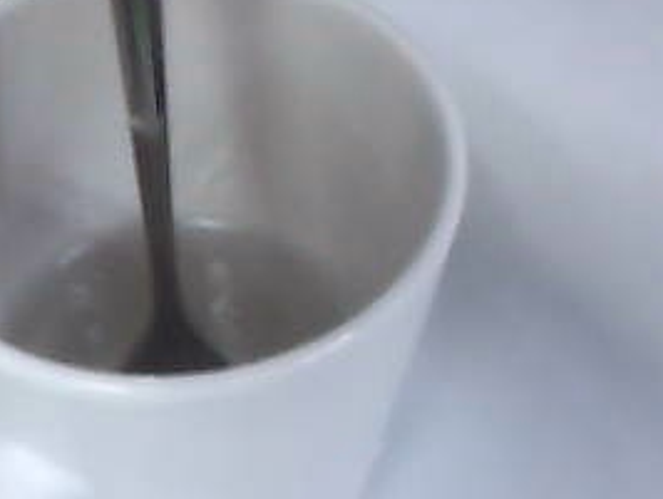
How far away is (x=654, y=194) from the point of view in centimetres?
32.5

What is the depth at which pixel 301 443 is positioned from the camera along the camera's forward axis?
0.155m

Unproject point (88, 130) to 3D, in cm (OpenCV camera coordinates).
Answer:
(-4.3, -2.1, 19.7)

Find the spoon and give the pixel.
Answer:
(125, 16)

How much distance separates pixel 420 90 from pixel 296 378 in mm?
51

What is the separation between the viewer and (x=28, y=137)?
0.189 metres

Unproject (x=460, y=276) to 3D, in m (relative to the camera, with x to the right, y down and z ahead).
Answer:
(0.034, 0.007, 0.302)

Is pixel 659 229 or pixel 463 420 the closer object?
pixel 463 420

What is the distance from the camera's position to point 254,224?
0.216m

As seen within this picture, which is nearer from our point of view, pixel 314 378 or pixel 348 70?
pixel 314 378

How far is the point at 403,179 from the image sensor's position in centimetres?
17.2

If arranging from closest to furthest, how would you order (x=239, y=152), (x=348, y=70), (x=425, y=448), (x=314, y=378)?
(x=314, y=378), (x=348, y=70), (x=239, y=152), (x=425, y=448)

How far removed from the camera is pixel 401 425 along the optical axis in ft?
0.894

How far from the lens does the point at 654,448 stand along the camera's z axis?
0.275 metres

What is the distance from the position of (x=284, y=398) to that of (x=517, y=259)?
0.578ft

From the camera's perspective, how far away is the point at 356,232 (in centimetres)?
19.7

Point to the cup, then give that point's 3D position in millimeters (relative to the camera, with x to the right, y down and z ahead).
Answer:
(202, 490), at (-18, 34, 155)

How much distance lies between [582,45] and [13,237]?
219 mm

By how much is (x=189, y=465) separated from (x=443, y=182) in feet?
0.168

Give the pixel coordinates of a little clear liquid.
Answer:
(237, 281)
